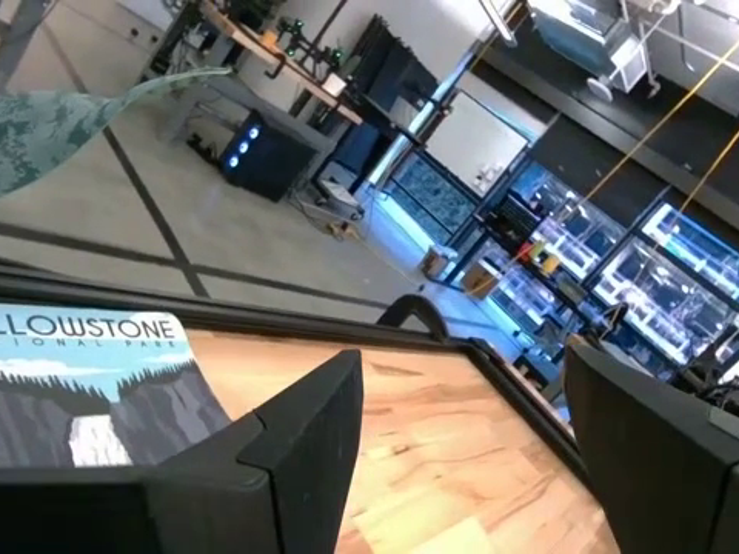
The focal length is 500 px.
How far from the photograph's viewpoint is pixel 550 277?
4.167 meters

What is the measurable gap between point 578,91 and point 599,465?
508.7 cm

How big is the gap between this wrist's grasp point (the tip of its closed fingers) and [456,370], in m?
0.649

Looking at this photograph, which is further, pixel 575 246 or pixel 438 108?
pixel 438 108

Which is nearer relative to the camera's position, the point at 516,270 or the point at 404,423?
the point at 404,423

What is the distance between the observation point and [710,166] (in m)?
3.925

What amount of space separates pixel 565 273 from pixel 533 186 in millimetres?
901

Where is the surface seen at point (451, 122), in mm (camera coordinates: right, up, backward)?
(828, 1538, -4910)

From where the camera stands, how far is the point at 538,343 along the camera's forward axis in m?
4.043

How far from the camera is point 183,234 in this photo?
2607mm

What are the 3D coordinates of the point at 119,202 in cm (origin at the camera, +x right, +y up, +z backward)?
(-116.9, 35.2, -245.9)

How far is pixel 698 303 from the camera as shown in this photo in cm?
381.8

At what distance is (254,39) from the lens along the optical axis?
3.118 meters

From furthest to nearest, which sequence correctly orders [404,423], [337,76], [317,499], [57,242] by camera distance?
[337,76]
[57,242]
[404,423]
[317,499]

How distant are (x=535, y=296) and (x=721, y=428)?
4.411m

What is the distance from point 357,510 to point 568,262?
429.4cm

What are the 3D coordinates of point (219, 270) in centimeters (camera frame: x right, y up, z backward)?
(-72.9, 3.4, -253.2)

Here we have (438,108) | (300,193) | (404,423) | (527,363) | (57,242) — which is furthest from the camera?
(438,108)

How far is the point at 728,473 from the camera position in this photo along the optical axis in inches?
2.10

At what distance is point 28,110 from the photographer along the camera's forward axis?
0.547 ft

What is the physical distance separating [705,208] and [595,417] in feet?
15.574

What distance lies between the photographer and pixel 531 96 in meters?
4.635

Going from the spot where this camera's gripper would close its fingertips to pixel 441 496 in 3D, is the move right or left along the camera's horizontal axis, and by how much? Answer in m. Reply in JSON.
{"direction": "right", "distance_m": 0.045}

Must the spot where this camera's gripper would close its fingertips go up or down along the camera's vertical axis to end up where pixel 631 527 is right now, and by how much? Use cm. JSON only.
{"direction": "down", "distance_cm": 2.0}

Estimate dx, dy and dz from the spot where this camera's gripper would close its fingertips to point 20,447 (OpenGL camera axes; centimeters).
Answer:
(-18.4, -6.0, -14.1)

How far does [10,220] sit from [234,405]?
1913 millimetres
